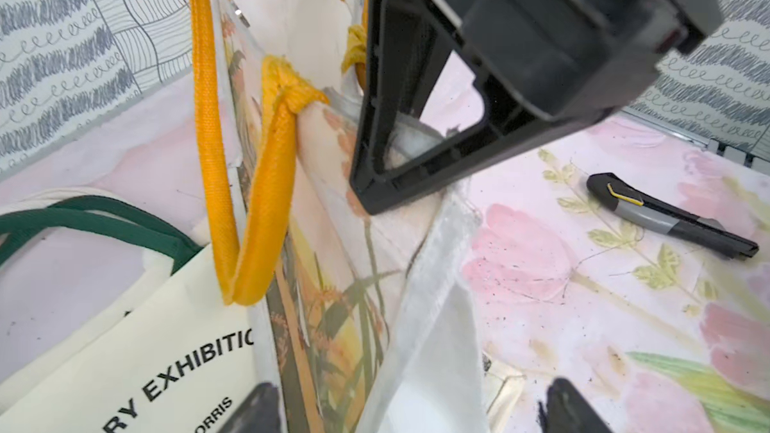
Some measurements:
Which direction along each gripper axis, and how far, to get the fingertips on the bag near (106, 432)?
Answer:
0.206 meters to the left, 0.196 meters down, 0.120 meters forward
